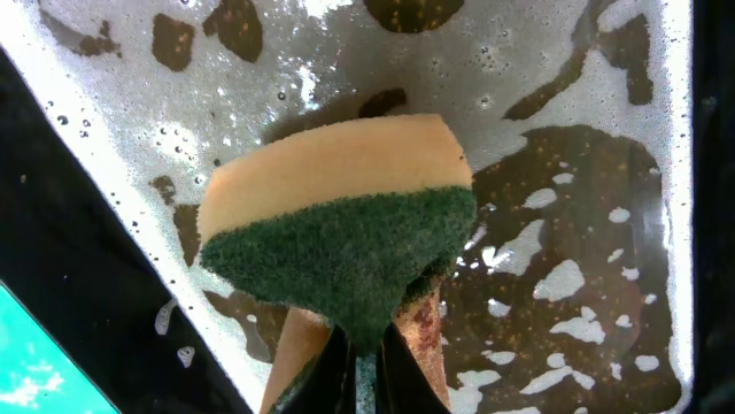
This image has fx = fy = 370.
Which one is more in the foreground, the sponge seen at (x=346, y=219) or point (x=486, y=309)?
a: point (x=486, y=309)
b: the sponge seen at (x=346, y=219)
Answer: b
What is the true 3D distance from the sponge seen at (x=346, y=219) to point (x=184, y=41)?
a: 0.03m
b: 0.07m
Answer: b
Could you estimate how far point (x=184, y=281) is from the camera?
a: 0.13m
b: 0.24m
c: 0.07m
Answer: a
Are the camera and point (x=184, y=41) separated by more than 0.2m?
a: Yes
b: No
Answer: b
